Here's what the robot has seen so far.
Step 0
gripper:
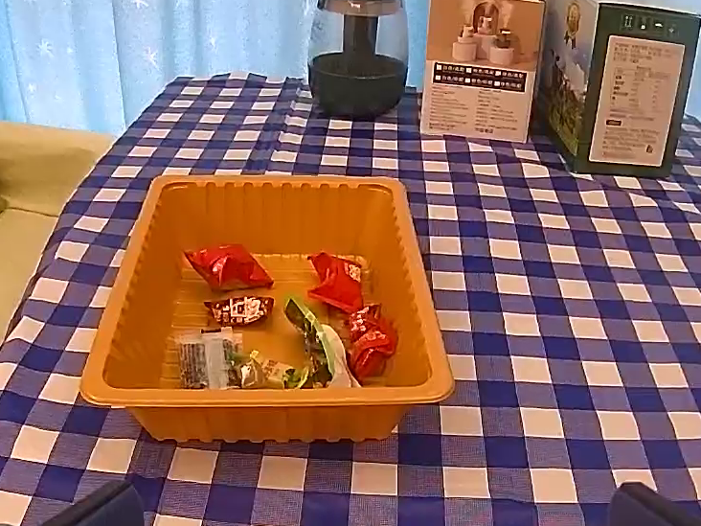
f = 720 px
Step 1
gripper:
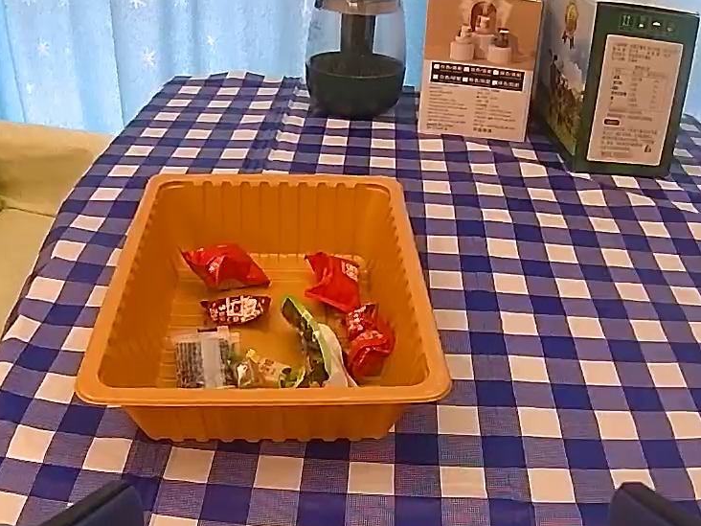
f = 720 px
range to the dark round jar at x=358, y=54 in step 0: 0.87 metres
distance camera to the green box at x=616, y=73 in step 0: 0.72 metres
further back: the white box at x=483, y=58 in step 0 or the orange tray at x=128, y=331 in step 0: the white box
